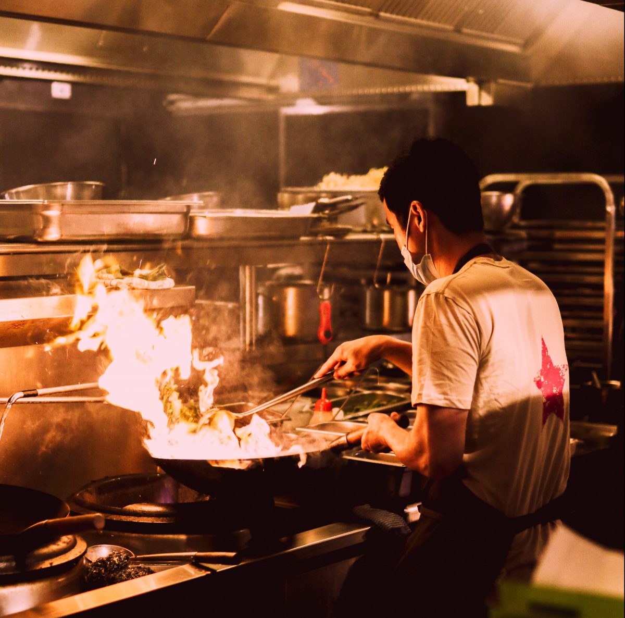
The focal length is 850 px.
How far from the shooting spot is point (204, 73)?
18.1ft

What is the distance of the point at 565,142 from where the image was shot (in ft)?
20.4

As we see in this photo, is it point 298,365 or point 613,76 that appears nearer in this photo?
point 298,365

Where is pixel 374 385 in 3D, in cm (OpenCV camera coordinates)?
(28, 35, 387)

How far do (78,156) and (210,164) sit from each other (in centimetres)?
96

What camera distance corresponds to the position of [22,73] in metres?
4.59

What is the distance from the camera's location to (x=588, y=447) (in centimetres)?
328

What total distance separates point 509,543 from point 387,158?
4.17 meters

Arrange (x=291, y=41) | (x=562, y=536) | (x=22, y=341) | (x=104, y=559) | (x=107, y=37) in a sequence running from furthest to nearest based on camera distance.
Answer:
(x=107, y=37) → (x=291, y=41) → (x=22, y=341) → (x=104, y=559) → (x=562, y=536)

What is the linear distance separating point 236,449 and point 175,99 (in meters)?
4.22

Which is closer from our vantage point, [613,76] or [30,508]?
[30,508]

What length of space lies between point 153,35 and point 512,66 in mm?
2326

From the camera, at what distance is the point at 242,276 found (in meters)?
3.49

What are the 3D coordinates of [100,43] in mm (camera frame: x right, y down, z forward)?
(-1115, -1394, 4488)

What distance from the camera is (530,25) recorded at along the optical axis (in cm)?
441

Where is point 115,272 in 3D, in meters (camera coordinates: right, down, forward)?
(-0.65, -0.12, 2.80)

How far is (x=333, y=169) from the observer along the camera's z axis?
615 cm

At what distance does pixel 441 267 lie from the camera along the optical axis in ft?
7.26

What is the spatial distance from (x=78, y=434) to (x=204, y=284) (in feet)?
3.00

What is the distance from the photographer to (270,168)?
6.46 metres

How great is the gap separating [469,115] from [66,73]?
107 inches

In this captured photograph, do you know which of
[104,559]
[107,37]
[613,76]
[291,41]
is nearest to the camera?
[104,559]
